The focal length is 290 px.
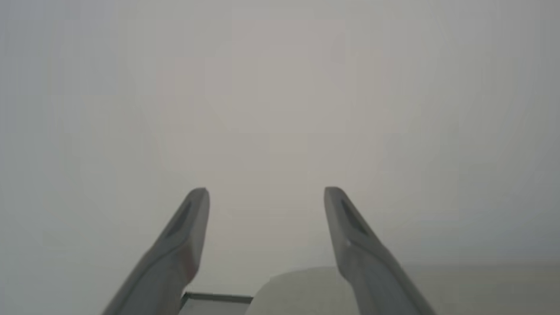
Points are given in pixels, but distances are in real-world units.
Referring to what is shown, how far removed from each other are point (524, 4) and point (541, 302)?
433 millimetres

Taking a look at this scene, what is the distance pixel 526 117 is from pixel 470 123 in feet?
0.32

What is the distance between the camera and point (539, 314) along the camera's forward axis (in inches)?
13.41

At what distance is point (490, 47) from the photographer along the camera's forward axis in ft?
1.59

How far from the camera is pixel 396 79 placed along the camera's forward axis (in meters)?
0.51

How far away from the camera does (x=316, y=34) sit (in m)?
0.50

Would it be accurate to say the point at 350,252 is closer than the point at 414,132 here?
Yes

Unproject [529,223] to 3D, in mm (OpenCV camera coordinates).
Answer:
(487, 128, 563)

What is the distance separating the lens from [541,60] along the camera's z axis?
0.48 metres

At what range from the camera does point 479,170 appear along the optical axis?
543 millimetres

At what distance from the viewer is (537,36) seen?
46.7 centimetres

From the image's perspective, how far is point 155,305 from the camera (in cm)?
6.4

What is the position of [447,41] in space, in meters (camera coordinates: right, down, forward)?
(0.275, -0.192, 0.488)

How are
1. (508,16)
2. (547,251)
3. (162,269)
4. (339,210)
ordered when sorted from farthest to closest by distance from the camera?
(547,251) > (508,16) > (339,210) > (162,269)

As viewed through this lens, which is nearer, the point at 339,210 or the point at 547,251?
the point at 339,210

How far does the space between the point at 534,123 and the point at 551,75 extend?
83 mm

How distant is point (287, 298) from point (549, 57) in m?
0.58

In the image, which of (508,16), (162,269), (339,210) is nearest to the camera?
(162,269)

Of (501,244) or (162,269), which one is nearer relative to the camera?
(162,269)

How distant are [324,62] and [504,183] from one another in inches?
15.94

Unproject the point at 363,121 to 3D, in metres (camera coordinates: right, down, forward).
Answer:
(0.151, -0.065, 0.535)

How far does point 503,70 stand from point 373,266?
1.889 feet

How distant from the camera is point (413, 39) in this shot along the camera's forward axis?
49.3 centimetres
